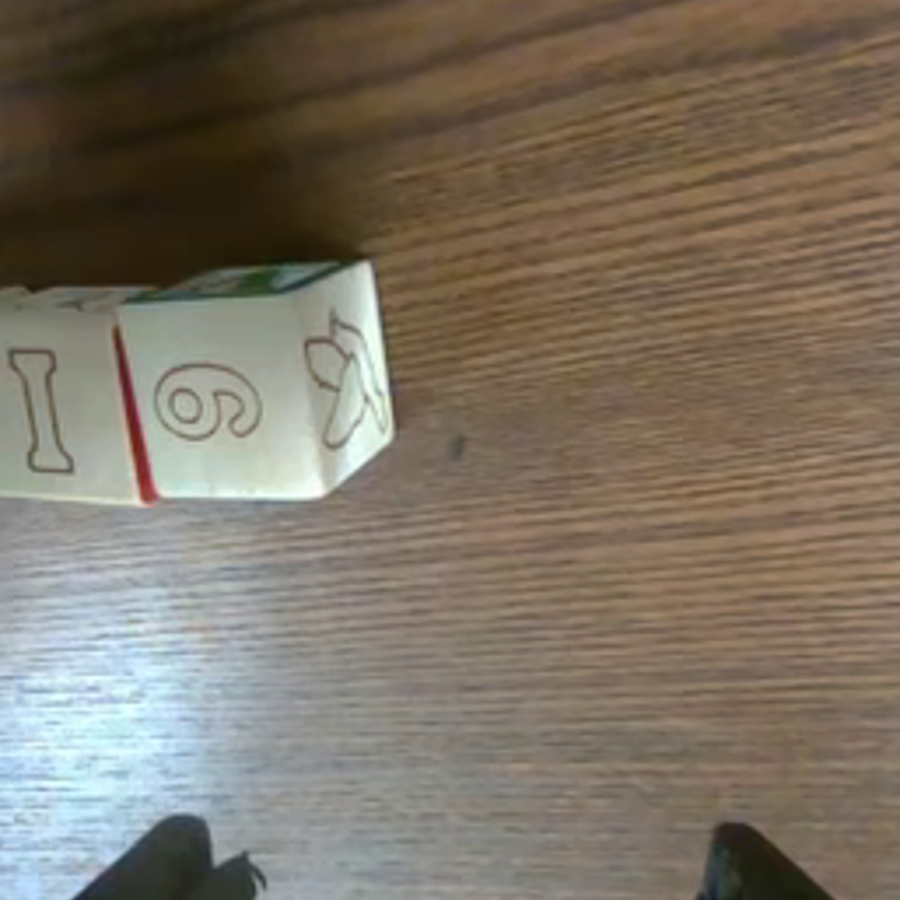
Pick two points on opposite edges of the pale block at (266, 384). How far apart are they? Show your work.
Physical size ~ 3.8 cm
Opposite edges: (137, 401), (384, 370)
Size in the image = sqrt((384 - 137)**2 + (401 - 370)**2) = 249 px
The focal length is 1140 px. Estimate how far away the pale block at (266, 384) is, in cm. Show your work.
Distance = focal length * physical size / size in the image = 1140 * 3.8 / 249 = 17.4 cm
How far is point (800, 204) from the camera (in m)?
0.158
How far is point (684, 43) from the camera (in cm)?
15.6
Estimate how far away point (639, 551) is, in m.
0.184
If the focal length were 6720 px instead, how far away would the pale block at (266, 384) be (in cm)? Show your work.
Distance = focal length * physical size / size in the image = 6720 * 3.8 / 249 = 102.6 cm
